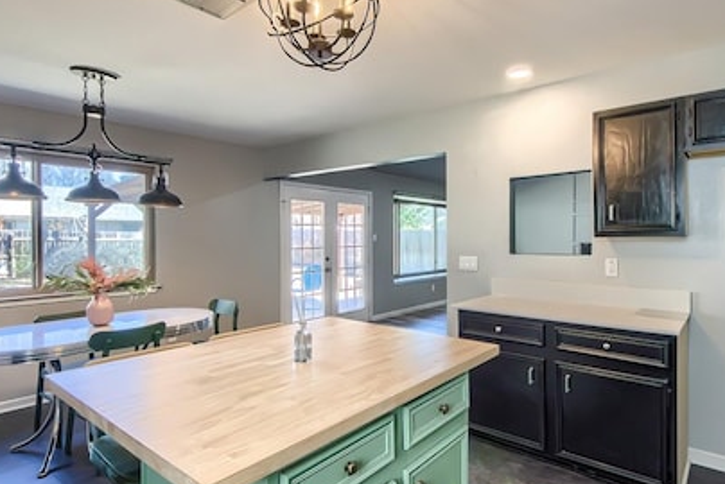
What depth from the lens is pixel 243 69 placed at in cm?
303

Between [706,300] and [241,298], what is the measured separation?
464 centimetres

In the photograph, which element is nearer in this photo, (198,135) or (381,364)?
(381,364)

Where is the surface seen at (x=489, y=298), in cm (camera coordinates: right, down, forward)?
(100, 43, 335)

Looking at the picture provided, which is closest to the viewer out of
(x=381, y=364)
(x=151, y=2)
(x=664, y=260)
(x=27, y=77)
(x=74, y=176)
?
(x=381, y=364)

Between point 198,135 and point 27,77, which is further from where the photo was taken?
point 198,135

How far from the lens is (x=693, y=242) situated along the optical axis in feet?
8.28

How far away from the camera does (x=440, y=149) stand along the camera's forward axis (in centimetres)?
383

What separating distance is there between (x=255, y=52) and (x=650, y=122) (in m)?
2.41

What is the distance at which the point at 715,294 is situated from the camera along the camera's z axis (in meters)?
2.46

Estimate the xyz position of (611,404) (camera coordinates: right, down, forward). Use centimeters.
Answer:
(139, 90, 236)

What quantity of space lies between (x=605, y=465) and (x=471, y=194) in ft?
6.90

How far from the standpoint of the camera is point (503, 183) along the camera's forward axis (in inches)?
134

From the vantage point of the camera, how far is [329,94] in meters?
3.52

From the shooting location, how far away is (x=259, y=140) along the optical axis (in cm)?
527

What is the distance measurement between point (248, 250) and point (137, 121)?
1.87m

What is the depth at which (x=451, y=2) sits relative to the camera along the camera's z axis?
2.06 meters

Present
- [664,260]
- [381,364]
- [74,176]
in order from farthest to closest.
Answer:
[74,176], [664,260], [381,364]

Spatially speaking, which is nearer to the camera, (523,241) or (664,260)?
(664,260)

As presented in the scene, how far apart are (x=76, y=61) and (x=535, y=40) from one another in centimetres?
282

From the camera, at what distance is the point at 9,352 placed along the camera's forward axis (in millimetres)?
2727

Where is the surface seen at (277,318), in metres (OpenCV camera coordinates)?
(-1.05, 0.98, 5.92)

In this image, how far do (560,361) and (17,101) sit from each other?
14.9 ft
